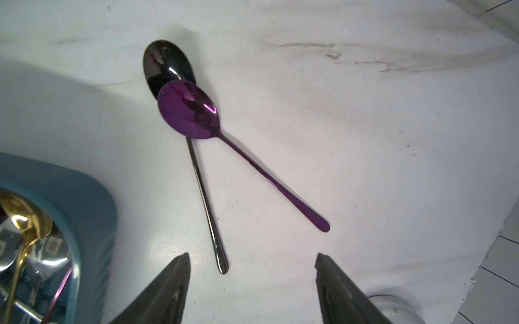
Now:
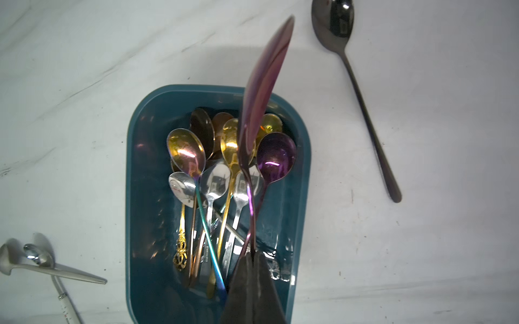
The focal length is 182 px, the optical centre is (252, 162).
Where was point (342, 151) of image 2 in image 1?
[178, 221]
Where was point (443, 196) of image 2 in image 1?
[262, 268]
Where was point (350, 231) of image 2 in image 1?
hidden
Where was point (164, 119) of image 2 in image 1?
out of view
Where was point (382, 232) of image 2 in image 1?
[210, 298]
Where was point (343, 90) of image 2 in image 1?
[184, 159]
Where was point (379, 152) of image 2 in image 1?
[214, 226]
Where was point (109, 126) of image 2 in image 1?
out of view
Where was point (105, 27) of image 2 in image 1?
out of view
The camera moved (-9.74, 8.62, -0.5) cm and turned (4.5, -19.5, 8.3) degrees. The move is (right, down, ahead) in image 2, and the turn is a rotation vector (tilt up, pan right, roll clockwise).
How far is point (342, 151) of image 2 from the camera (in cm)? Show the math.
Match in image 1: (178, 221)
Lens distortion: small
With the camera's turn undone = (178, 221) rotated by (-4.5, 19.5, -8.3) degrees = (252, 238)
Disparity in x = 252 - 342 = -90 px
Pixels from centre = 252 - 252 = 0 px
Depth = (focal length · move right - pixels from centre · move ahead) / disparity = (182 · (-9.74) - 0 · (-0.5)) / (-90) = (-1772.68 - 0) / (-90) = -1772.68 / (-90) = 19.7 cm
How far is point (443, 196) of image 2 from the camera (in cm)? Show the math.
Match in image 1: (262, 268)
Lens distortion: small, but non-square pixels can throw off triangulation
Estimated depth ≈ 18.1 cm
